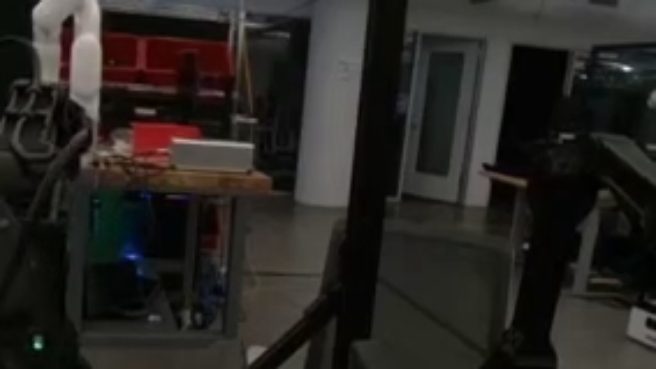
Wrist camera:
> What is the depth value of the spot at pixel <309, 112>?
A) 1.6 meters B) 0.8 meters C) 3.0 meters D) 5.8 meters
D
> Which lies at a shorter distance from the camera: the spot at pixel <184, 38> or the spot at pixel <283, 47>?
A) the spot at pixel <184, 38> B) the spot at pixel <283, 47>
A
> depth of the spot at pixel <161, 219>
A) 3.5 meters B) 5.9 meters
A
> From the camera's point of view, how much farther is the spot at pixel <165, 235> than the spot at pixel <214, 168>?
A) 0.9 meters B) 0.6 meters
A
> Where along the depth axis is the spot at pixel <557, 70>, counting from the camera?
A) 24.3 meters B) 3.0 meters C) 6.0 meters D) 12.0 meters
C
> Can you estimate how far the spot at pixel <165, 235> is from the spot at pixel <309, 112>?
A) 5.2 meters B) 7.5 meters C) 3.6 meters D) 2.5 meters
D
